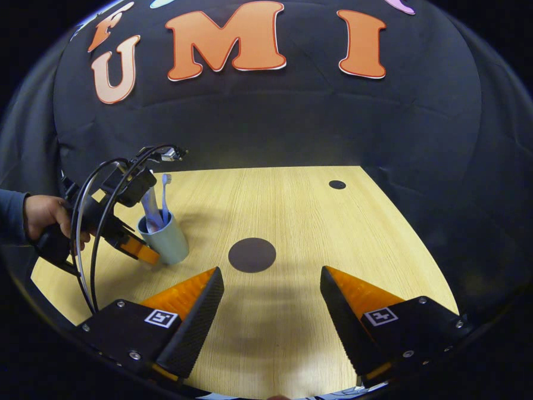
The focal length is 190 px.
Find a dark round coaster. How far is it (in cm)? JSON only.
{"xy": [252, 251], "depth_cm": 35.0}
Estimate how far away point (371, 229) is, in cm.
37.9
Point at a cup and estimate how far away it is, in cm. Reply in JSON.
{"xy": [167, 241], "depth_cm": 29.5}
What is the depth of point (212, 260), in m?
0.334
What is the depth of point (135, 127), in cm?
57.1
